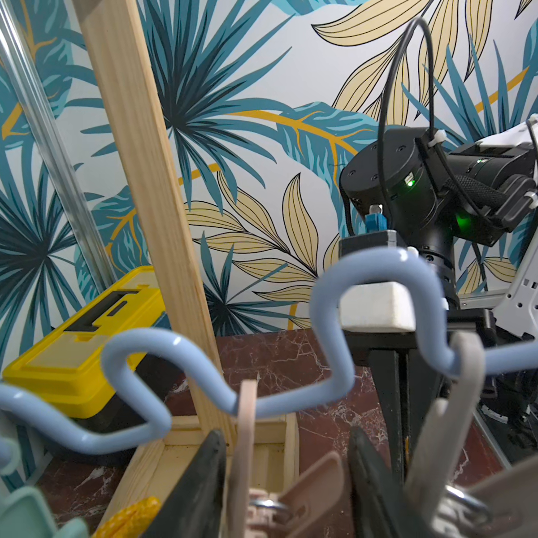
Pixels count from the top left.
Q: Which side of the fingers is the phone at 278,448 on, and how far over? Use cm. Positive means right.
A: no phone in this image
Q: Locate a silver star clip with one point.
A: no silver star clip visible
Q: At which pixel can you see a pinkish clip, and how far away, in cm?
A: 312,483, 8.5 centimeters
